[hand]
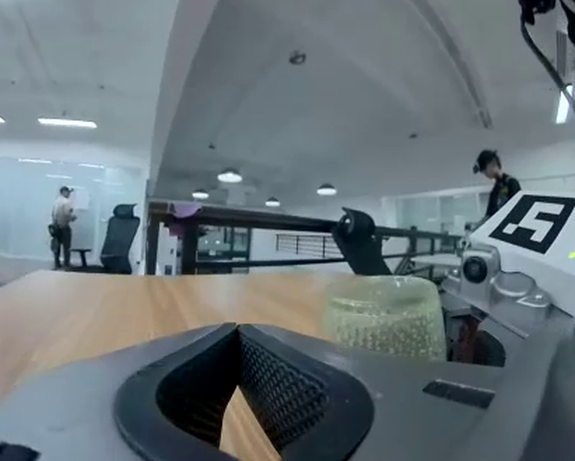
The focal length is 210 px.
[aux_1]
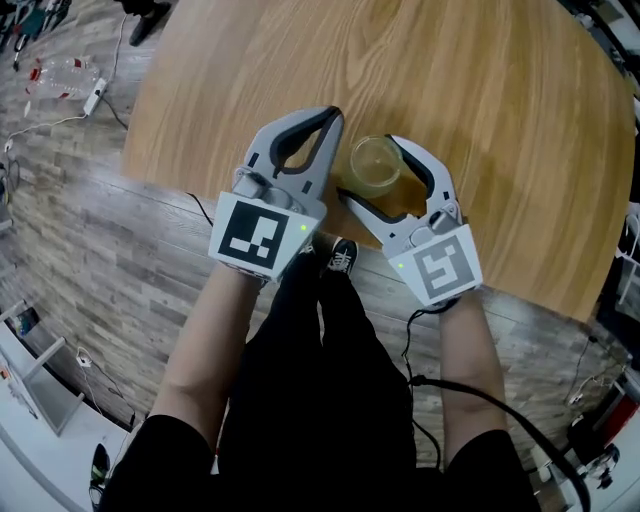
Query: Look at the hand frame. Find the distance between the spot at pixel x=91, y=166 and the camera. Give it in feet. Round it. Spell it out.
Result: Eleven feet.
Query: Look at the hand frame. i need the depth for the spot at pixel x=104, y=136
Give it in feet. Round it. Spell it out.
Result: Twelve feet.
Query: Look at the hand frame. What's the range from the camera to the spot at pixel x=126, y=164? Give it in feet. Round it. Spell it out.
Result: Thirteen feet.
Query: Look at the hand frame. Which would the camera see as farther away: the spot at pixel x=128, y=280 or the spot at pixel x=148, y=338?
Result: The spot at pixel x=128, y=280.
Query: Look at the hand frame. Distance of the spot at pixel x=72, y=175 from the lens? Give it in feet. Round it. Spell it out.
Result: Ten feet.
